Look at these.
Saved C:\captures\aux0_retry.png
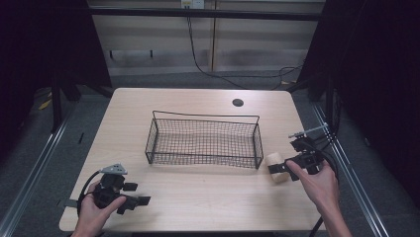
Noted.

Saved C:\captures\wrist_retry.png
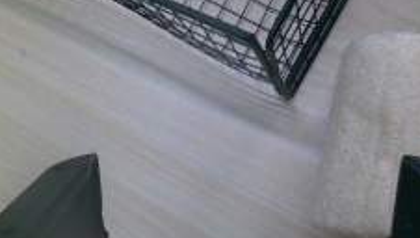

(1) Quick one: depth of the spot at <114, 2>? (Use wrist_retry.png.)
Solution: Depth: 265 millimetres.
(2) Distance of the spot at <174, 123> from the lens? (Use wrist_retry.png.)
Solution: The camera is 233 millimetres from the spot at <174, 123>.
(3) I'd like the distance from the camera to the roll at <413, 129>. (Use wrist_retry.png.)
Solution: Maybe 140 millimetres.
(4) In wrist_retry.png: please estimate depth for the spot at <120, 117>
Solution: Depth: 245 millimetres.
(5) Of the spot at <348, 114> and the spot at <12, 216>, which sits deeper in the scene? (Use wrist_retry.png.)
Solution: The spot at <348, 114> is more distant.
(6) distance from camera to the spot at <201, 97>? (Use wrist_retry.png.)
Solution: Its depth is about 232 millimetres.
